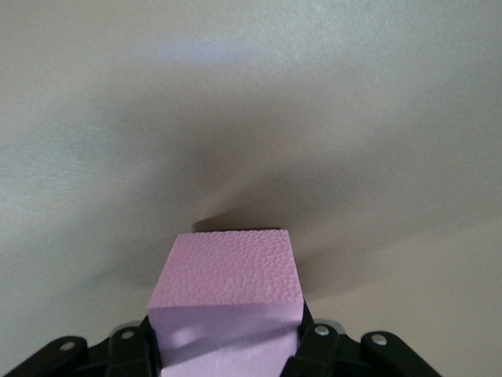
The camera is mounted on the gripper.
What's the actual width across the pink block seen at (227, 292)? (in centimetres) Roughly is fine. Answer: 6
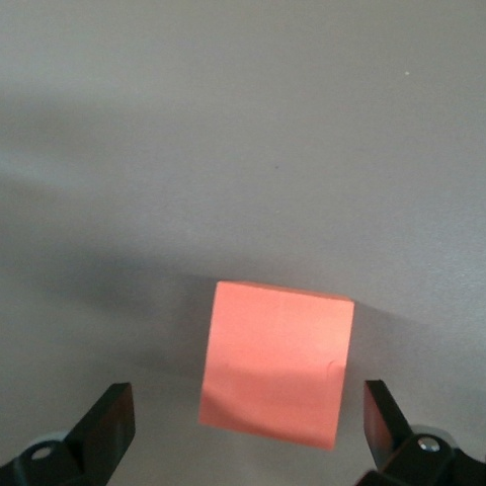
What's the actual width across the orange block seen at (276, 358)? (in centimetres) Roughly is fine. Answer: 6
